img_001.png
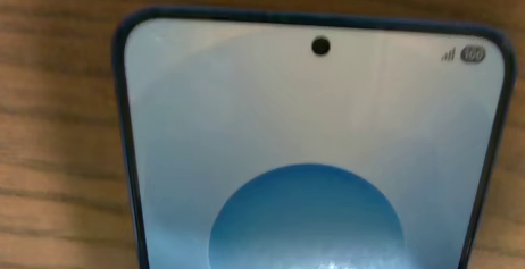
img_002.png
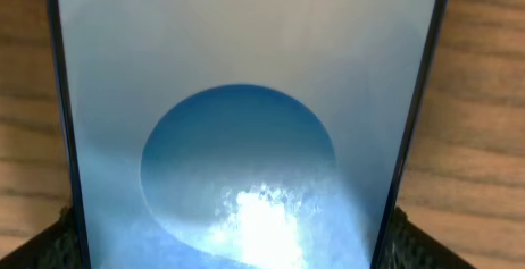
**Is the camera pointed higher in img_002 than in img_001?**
no

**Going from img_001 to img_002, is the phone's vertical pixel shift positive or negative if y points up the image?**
positive

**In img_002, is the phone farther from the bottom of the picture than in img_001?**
yes

